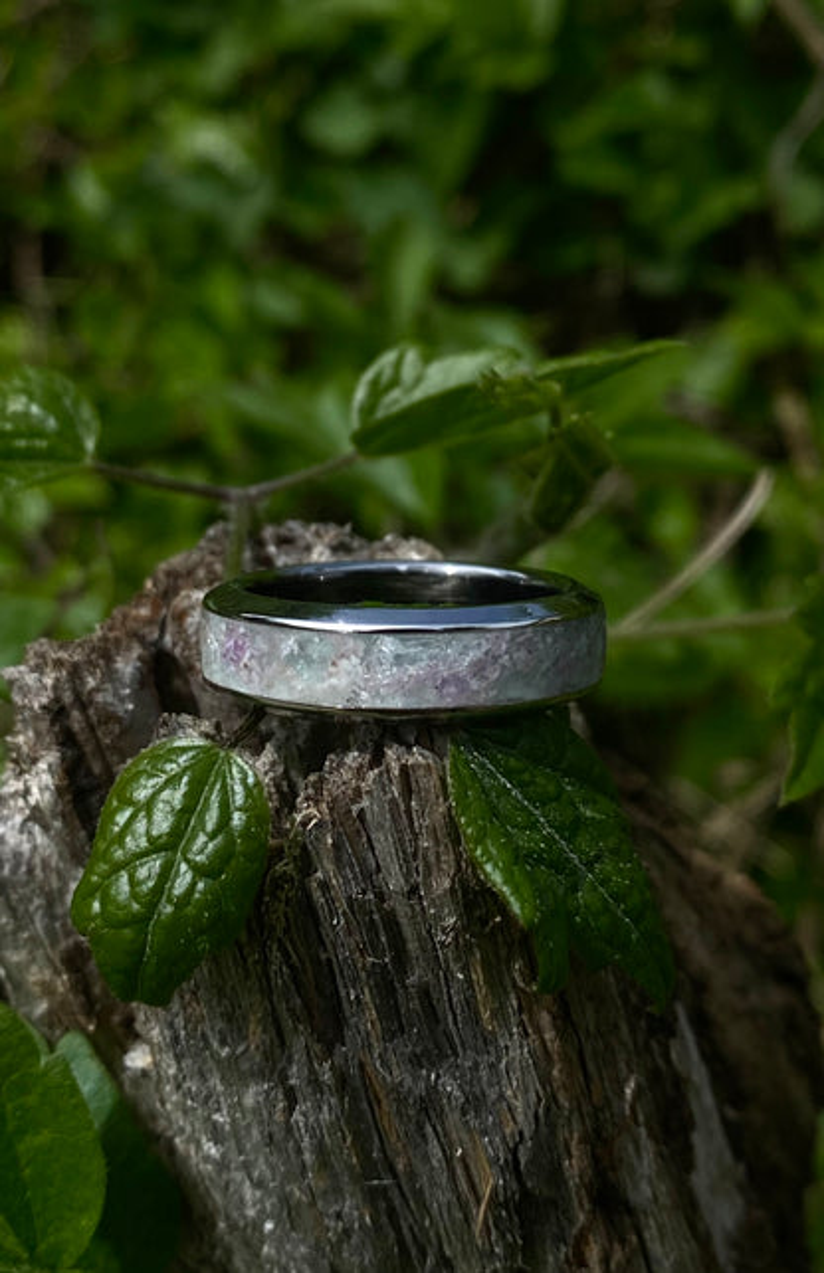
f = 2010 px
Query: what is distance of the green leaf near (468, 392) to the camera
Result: 12.3 centimetres
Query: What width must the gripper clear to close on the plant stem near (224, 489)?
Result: 0.1 centimetres
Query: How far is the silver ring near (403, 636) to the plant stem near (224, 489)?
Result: 3.2 centimetres
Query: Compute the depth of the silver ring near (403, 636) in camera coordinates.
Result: 10.1 centimetres
